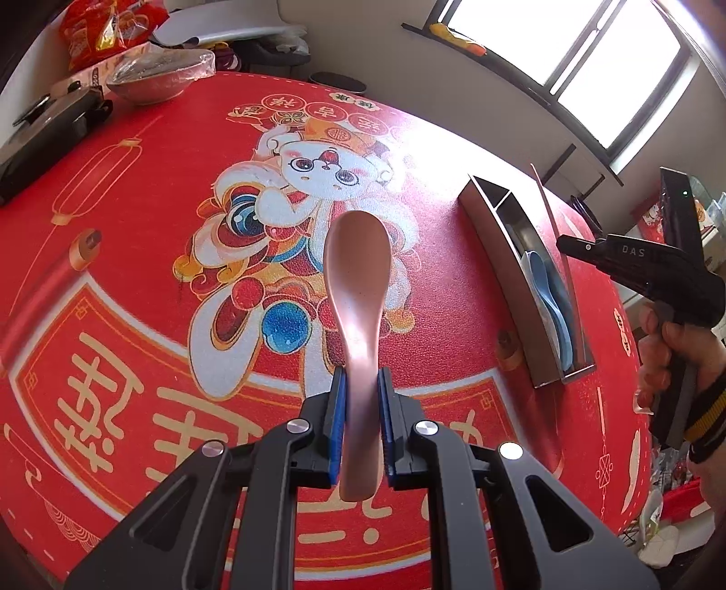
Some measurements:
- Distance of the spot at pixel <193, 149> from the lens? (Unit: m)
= 0.24
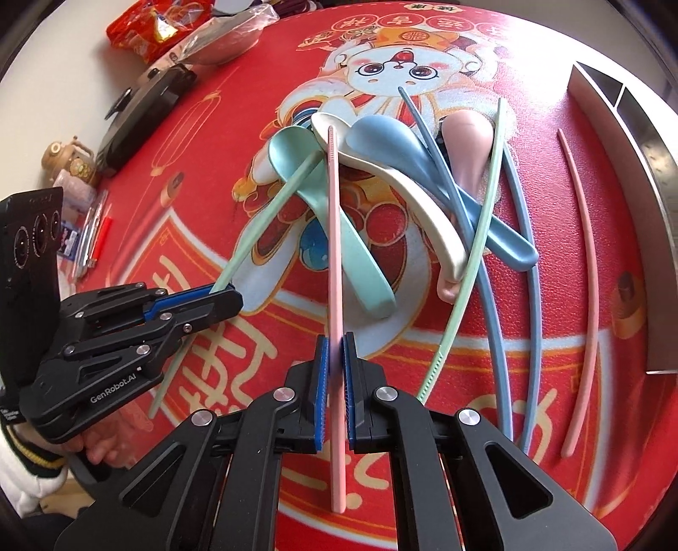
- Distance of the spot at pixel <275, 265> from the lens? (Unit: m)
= 0.16
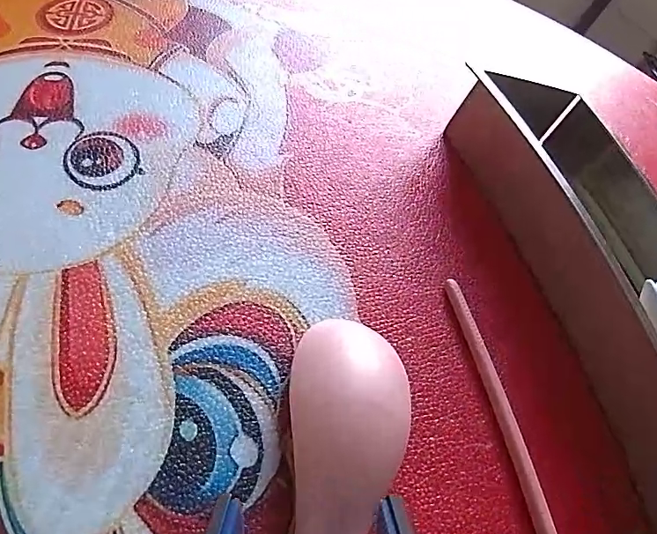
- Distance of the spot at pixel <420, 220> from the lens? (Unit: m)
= 0.21
